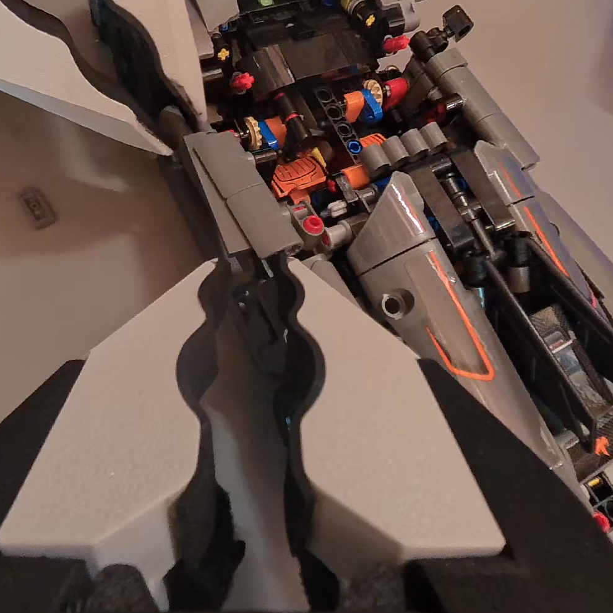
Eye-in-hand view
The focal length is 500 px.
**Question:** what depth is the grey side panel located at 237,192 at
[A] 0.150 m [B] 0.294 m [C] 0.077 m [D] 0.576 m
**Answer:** A

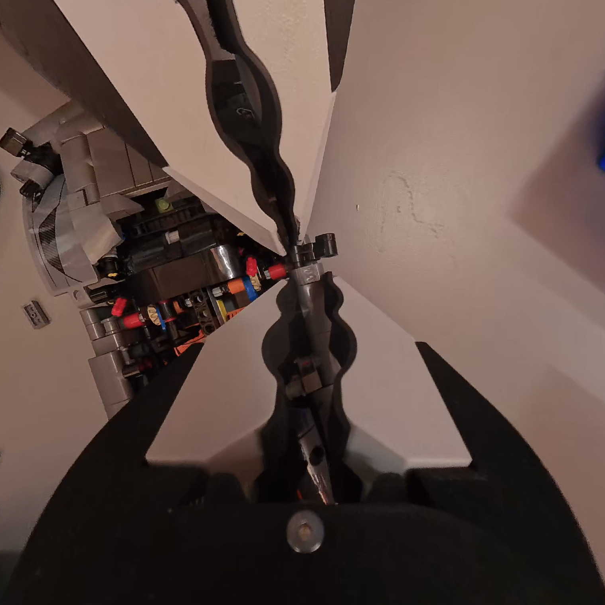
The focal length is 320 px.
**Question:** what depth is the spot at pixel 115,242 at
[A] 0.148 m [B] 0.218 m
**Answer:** A

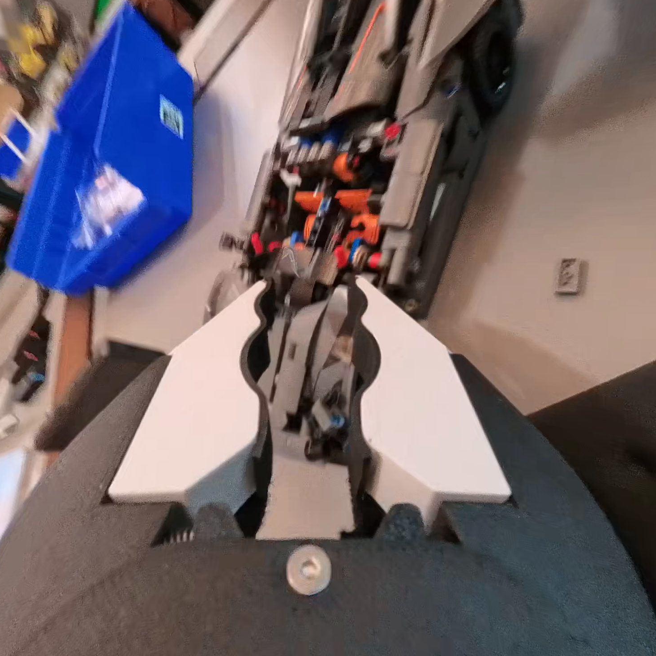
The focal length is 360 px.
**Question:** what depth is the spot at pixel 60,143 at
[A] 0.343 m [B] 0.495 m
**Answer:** B

